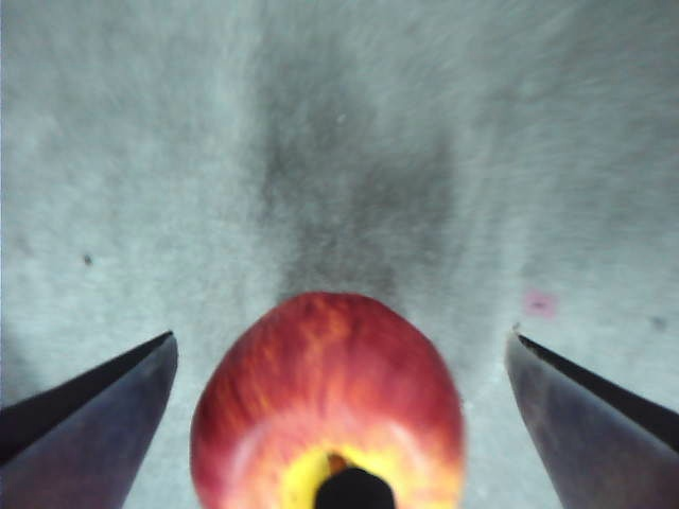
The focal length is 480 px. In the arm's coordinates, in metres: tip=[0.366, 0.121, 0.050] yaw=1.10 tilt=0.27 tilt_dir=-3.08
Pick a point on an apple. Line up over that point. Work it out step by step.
Apple: pixel (327, 407)
Going straight down, the gripper lands at: (347, 345)
Gap right in the picture ≈ 0.000 m
Gap up in the picture ≈ -0.003 m
Picture right, in the arm's axes = (cos(yaw), sin(yaw)) = (cos(1.10), sin(1.10)) = (0.454, 0.891)
Picture up, in the arm's axes = (-sin(yaw), cos(yaw)) = (-0.891, 0.454)
Move = gap right · picture right + gap up · picture up = 0.000 · (0.454, 0.891) + (-0.003) · (-0.891, 0.454) = (0.003, -0.001) m
Goal = tip + move = (0.366, 0.121) + (0.003, -0.001) = (0.369, 0.120) m
Distance to move = √(0.003² + (-0.001)²) = 0.003 m
Lined up before the move (within 0.02 m)? 0.003 < 0.02, so yes
